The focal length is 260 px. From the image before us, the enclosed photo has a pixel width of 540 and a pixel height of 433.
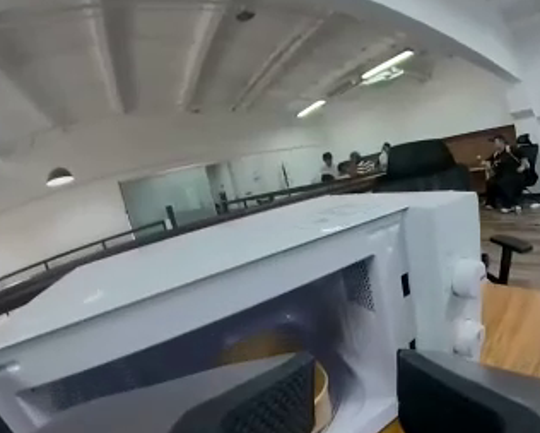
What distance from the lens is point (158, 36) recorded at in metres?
3.510

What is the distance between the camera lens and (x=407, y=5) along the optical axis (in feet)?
4.785

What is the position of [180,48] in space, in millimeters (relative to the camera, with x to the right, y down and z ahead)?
(-1606, -2687, 3968)

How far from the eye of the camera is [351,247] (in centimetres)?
18.3

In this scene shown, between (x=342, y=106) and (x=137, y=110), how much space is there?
13.291 feet

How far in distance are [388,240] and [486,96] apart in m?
5.145

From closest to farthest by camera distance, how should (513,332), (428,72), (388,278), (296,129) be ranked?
1. (388,278)
2. (513,332)
3. (428,72)
4. (296,129)

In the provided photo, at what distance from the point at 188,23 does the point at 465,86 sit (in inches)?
184.20

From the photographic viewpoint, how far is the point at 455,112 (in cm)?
375.5

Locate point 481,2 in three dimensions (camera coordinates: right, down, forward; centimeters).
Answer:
(247.8, -295.9, 204.6)

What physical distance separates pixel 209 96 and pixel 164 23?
212.4 cm

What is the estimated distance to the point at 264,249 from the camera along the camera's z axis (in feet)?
0.572

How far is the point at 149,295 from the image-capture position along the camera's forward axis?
0.142 metres

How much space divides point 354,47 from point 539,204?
4251mm

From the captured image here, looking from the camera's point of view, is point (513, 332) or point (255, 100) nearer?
point (513, 332)

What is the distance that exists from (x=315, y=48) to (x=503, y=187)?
13.107ft

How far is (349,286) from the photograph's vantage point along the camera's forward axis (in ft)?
0.843

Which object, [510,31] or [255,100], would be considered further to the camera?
[255,100]

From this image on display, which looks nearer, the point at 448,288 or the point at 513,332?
the point at 448,288

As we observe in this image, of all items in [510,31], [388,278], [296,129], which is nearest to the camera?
[388,278]

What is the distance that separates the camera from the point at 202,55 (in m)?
3.948

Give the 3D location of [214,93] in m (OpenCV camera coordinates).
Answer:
(-1.254, -2.548, 5.352)

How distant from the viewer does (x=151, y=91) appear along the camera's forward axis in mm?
4959
